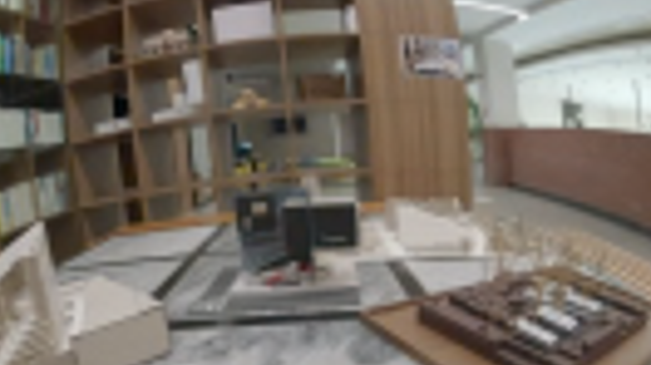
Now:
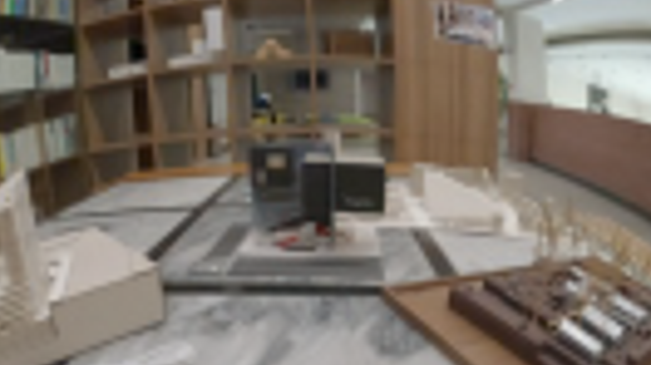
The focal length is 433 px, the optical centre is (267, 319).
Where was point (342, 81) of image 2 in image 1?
[319, 124]
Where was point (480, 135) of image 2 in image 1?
[453, 166]
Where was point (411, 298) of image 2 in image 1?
[385, 317]
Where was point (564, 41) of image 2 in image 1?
[533, 60]
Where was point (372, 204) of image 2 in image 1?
[346, 240]
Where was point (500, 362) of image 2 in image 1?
[464, 361]
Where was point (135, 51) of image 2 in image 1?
[119, 106]
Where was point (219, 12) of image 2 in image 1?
[197, 65]
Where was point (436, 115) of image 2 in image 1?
[410, 151]
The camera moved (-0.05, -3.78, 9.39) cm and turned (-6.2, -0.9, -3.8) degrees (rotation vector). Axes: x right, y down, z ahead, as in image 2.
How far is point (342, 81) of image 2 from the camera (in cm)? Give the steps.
Same point in image 1: (319, 124)
Lens distortion: too large to triangulate
Depth ≈ 583.6 cm
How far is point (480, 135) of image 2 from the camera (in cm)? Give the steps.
Same point in image 1: (453, 166)
Lens distortion: too large to triangulate
Depth ≈ 245.5 cm
